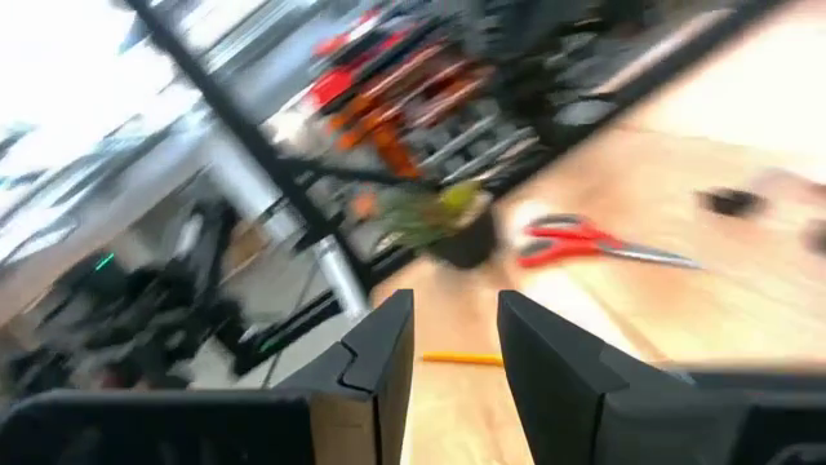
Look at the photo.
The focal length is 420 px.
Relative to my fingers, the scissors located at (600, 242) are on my right.
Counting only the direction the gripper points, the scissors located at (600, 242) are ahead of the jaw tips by 25.2 centimetres.
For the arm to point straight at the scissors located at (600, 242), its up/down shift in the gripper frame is 8.3 centimetres down.
